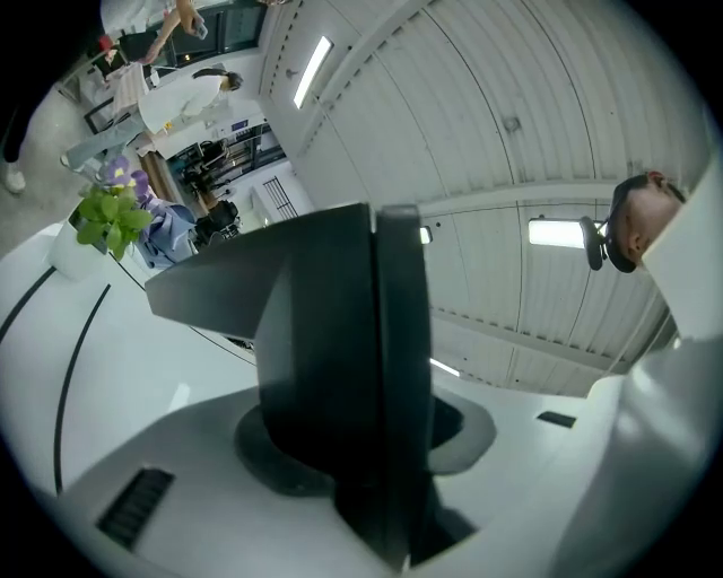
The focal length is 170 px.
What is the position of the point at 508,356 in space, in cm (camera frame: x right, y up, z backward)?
(264.9, -120.4, -241.0)

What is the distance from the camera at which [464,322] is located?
2.734 m

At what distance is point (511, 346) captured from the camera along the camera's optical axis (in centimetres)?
207.5

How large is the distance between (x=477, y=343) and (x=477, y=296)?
128.1 centimetres

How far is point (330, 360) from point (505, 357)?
379.8cm

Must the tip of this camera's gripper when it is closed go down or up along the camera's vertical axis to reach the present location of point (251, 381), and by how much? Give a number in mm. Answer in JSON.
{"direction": "down", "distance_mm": 202}

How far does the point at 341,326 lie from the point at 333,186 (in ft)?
12.396

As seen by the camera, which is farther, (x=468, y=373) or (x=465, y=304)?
(x=468, y=373)

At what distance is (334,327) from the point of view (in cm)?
8.7

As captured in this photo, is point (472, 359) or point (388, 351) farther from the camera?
point (472, 359)

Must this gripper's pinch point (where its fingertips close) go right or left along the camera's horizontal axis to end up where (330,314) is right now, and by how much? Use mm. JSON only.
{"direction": "left", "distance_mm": 24}

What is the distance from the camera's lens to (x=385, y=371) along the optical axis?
85mm

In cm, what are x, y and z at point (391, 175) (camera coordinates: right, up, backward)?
(40.6, 155.0, -206.3)

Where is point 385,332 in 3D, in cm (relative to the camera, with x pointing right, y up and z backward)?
(1.2, -2.2, -8.6)

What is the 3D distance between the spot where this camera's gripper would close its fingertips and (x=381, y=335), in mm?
38

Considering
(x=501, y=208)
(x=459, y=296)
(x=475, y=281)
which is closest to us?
(x=501, y=208)

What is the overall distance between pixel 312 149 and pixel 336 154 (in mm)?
789

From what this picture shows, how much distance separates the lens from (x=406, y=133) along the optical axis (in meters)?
1.504

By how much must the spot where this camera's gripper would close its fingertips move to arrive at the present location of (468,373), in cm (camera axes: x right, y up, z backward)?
(275.4, -212.0, -365.9)

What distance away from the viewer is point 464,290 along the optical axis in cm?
240.0

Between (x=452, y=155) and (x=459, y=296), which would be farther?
(x=459, y=296)

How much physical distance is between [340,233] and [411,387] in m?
0.093

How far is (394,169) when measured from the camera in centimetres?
196.0

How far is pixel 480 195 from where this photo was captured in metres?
1.302

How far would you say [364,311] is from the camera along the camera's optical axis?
0.286ft

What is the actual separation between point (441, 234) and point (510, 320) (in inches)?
63.84

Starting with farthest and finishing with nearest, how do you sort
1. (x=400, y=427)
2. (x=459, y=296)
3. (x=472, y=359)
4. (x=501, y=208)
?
(x=472, y=359) → (x=459, y=296) → (x=501, y=208) → (x=400, y=427)
